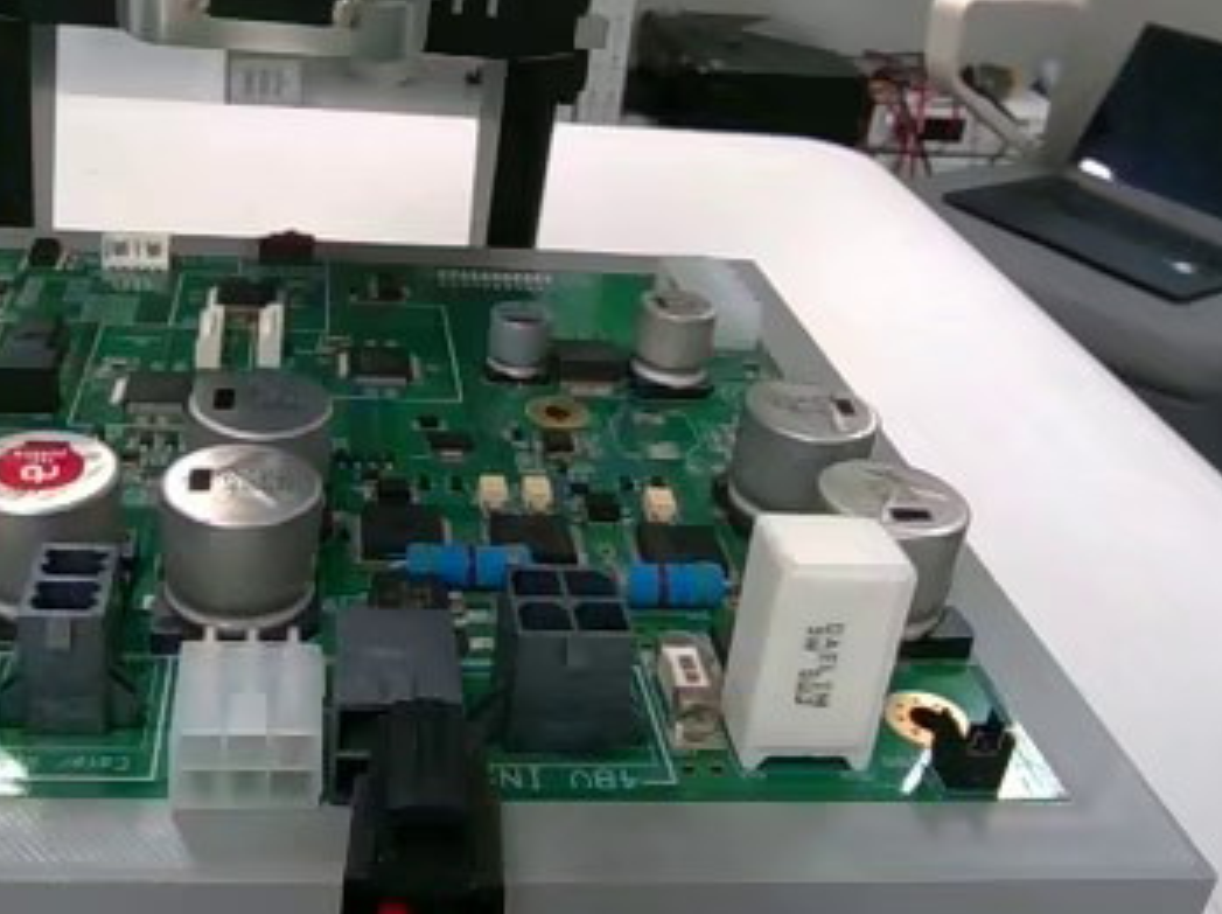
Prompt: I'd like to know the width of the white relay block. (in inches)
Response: about 0.6 inches

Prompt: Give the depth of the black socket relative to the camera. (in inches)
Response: about 5.3 inches

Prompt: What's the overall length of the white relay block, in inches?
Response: about 1.0 inches

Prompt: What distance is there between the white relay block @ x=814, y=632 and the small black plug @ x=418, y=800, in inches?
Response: about 1.7 inches

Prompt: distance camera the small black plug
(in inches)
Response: about 4.5 inches

